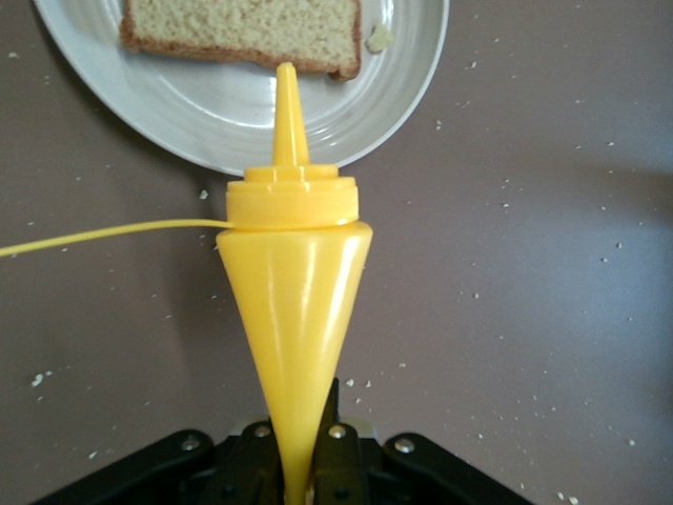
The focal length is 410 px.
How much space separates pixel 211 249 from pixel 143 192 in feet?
0.15

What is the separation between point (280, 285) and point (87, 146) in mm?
156

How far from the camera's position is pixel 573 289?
0.32m

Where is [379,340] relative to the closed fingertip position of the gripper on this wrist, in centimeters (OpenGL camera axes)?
(3.7, 0.3, -10.4)

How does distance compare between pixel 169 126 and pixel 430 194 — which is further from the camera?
pixel 430 194

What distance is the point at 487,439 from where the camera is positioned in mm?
311

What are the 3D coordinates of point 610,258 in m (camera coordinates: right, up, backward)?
(0.223, -0.003, -0.331)

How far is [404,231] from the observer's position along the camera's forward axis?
264 mm

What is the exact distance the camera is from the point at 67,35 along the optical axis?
0.563 ft

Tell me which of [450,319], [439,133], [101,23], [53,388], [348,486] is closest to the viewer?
[348,486]

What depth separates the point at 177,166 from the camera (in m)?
0.21

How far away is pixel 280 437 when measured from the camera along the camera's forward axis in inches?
4.39

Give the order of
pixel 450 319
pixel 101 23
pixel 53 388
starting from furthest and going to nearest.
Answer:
1. pixel 450 319
2. pixel 53 388
3. pixel 101 23

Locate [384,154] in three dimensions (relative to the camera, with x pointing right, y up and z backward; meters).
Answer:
(0.028, 0.062, -0.252)

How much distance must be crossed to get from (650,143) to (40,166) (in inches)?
16.64

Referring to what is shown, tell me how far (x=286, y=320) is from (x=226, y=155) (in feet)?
0.42

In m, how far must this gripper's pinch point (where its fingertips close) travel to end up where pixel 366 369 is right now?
0.11

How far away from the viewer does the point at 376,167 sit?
0.25 metres

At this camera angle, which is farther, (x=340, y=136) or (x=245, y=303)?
(x=340, y=136)

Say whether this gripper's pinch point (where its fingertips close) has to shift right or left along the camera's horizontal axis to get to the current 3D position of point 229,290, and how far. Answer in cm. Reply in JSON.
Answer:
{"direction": "left", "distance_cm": 5.1}

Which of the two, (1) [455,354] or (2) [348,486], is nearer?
(2) [348,486]

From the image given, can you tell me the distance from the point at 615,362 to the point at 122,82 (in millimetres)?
415

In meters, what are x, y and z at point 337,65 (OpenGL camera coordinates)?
(-0.001, 0.099, -0.212)

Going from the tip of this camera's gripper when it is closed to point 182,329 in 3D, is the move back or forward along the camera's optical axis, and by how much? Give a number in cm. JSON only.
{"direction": "forward", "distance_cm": 6.1}

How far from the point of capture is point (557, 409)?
33.3 cm

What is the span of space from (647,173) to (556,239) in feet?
0.35

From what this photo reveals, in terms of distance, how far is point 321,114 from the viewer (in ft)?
0.74
